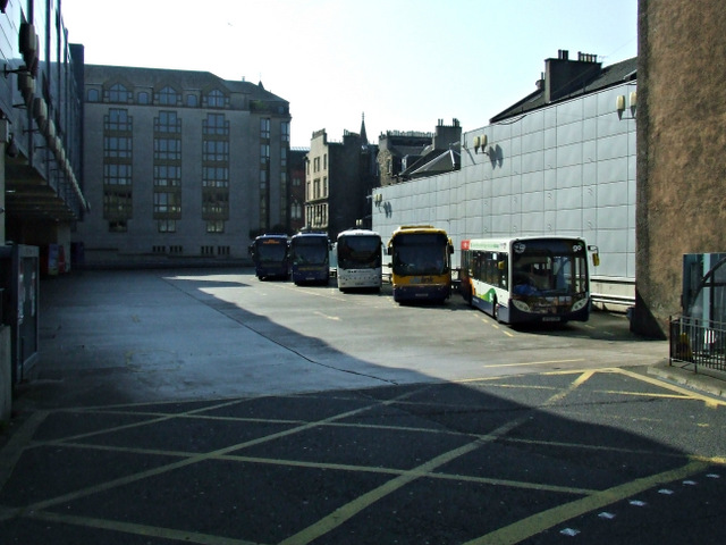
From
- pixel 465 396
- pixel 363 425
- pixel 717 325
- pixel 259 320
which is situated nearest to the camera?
pixel 363 425

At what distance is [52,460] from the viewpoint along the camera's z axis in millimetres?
7152

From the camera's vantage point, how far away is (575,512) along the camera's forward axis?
5.46 metres

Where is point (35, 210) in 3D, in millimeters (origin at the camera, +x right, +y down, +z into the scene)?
(-18089, -3417, 39000)

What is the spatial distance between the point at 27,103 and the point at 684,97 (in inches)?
620

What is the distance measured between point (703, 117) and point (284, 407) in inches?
459

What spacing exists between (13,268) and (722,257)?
12350 millimetres

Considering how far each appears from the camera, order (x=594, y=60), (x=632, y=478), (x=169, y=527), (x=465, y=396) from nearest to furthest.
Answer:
(x=169, y=527)
(x=632, y=478)
(x=465, y=396)
(x=594, y=60)

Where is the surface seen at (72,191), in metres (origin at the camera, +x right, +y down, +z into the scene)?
(-15.80, -4.40, 38.31)

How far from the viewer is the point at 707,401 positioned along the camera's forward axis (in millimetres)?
9797

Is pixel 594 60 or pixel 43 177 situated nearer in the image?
pixel 43 177

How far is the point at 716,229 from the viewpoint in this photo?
15.2 m

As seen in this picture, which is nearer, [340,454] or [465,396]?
[340,454]

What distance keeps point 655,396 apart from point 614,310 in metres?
13.9

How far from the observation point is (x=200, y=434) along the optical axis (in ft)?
26.8

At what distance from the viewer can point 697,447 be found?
7.36 meters

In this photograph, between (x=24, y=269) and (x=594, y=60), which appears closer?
(x=24, y=269)

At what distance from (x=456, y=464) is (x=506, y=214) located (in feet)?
81.6

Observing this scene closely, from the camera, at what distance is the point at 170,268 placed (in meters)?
72.8

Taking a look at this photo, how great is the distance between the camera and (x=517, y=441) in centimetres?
761

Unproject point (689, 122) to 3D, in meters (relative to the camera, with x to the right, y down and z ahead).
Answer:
(7.40, -3.41, 16.00)

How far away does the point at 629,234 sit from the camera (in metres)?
22.6

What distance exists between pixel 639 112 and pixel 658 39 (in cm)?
177
